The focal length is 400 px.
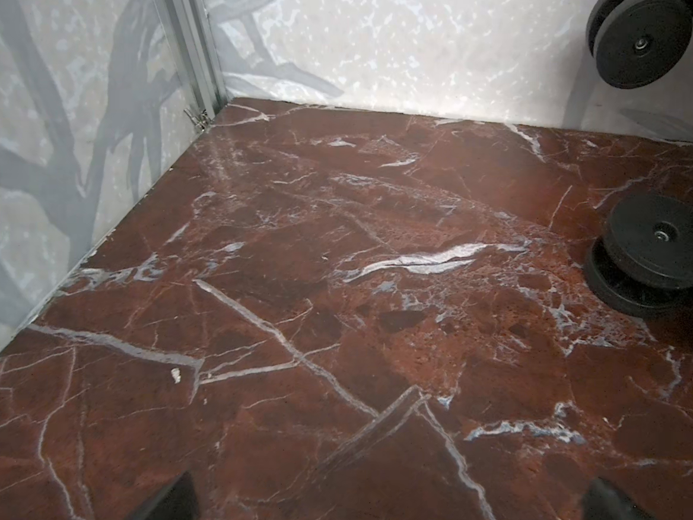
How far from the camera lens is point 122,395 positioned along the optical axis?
21.1cm

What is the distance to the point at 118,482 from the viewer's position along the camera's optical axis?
0.182 m

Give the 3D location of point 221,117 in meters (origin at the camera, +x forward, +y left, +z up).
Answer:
(0.404, 0.117, 0.128)

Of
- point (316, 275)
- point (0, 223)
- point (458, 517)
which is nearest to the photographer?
point (458, 517)

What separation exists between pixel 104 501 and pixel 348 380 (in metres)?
0.113

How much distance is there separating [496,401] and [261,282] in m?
0.152

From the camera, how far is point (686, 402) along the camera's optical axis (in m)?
0.181

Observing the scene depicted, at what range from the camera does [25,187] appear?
30.7cm

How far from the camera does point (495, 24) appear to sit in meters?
0.365

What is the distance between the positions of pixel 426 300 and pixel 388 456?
90 millimetres

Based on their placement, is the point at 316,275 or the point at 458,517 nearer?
the point at 458,517

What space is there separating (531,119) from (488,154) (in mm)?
111

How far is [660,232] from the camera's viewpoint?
7.94 inches

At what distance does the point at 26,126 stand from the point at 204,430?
247 millimetres

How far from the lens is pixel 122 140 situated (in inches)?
15.02

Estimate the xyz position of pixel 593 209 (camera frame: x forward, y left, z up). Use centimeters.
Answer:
(28.3, -18.6, 3.6)

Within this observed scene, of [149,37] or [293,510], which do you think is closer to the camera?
[293,510]

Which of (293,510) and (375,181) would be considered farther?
(375,181)

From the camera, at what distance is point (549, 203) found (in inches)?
11.42

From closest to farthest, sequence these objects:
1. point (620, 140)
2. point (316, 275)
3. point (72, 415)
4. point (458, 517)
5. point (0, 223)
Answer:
point (458, 517), point (72, 415), point (316, 275), point (0, 223), point (620, 140)

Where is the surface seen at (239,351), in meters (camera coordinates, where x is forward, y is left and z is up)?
(0.222, 0.056, -0.047)

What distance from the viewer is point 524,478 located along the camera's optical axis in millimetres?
166

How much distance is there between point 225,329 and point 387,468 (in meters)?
0.115
